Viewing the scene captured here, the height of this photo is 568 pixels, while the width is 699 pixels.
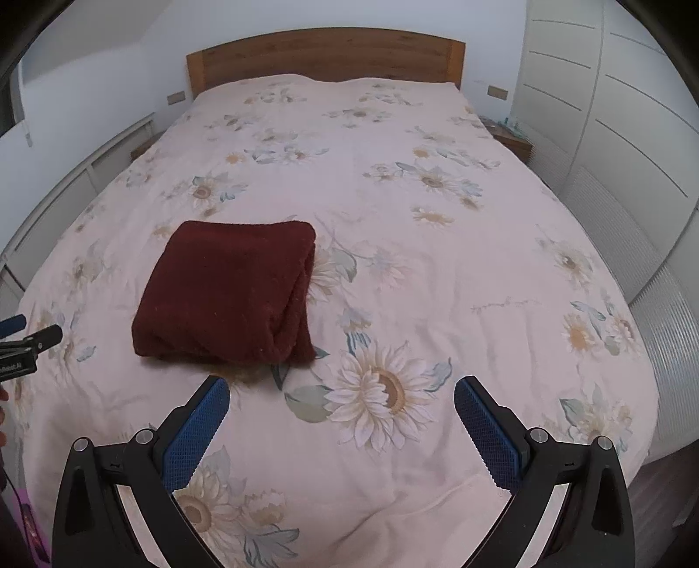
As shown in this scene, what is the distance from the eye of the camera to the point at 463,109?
105.3cm

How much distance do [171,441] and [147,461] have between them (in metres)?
0.012

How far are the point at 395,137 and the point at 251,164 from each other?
472 mm

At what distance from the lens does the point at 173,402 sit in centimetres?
27.7

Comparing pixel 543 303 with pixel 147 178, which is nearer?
pixel 543 303

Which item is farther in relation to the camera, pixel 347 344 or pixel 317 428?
pixel 347 344

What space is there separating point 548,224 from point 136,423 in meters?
0.896

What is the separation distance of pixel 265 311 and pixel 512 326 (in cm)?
33.9

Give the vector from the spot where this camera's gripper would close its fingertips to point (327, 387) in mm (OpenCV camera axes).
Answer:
(-22, 66, 172)

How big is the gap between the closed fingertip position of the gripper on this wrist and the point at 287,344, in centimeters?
14.8

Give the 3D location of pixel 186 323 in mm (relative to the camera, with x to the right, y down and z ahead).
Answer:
(-177, 28, 263)

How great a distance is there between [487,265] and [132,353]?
23.33 inches

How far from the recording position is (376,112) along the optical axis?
94.0 centimetres

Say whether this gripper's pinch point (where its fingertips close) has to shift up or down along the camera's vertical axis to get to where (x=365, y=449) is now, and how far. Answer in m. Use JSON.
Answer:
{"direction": "down", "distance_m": 0.126}

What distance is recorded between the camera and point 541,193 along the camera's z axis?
613mm

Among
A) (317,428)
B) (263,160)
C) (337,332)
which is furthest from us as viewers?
(263,160)

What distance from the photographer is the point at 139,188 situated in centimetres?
62.5

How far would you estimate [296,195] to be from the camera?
1.743ft

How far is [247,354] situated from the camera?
25.9 centimetres

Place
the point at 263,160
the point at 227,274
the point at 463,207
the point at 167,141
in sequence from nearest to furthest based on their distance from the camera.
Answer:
the point at 227,274 → the point at 463,207 → the point at 263,160 → the point at 167,141

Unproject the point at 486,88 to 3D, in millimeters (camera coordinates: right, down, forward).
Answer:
(1012, -1508, 1304)

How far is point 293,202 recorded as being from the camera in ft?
1.680

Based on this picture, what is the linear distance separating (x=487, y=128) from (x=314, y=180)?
4.995 feet

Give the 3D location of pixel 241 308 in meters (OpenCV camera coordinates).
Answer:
(-0.112, 0.011, 0.277)

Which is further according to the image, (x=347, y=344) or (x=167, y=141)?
(x=167, y=141)

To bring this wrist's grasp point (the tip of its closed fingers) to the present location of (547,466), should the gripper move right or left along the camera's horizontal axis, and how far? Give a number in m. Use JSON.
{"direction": "right", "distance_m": 0.054}

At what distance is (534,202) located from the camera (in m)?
0.568
